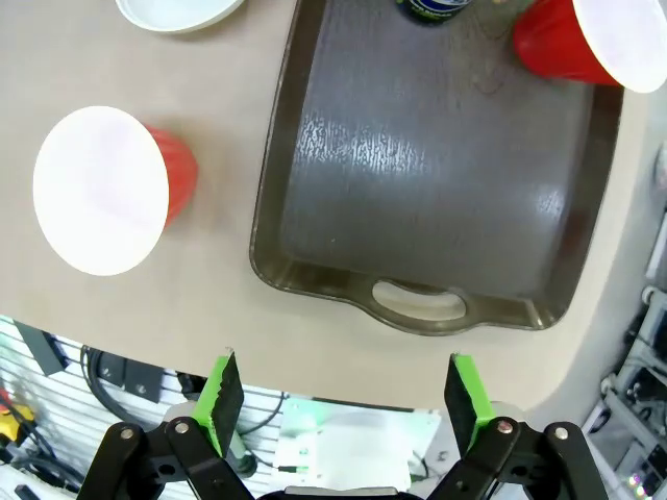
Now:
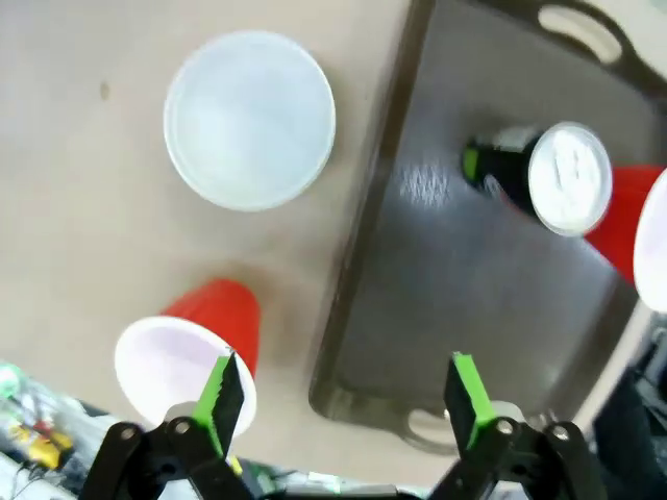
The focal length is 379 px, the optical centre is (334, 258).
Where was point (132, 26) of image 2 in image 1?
out of view
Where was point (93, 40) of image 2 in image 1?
out of view
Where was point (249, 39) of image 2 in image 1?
out of view
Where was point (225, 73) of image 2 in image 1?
out of view
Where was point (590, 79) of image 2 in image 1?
out of view
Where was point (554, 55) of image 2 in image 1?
out of view
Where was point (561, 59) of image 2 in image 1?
out of view
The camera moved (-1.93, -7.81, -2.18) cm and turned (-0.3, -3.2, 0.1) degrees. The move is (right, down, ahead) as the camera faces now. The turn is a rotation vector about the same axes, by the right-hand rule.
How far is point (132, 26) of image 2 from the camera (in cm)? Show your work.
Same point in image 1: out of view, so can't triangulate
Estimated depth ≈ 24.0 cm
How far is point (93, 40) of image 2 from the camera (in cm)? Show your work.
Same point in image 1: out of view, so can't triangulate
Estimated depth ≈ 24.1 cm
